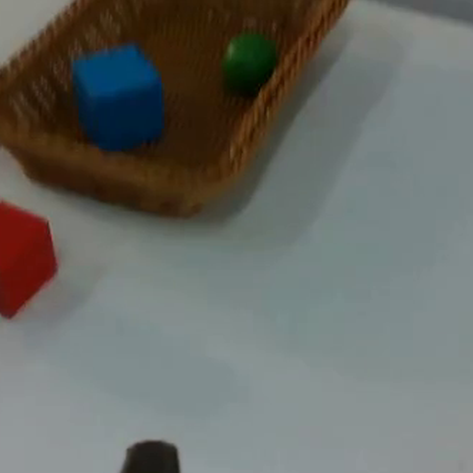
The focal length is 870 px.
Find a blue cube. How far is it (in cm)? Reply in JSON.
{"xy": [119, 85], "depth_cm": 57.5}
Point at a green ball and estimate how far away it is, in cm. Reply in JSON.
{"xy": [252, 56], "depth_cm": 62.7}
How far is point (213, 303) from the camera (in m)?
0.525
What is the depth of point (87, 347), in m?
0.506
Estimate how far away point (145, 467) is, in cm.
10.5
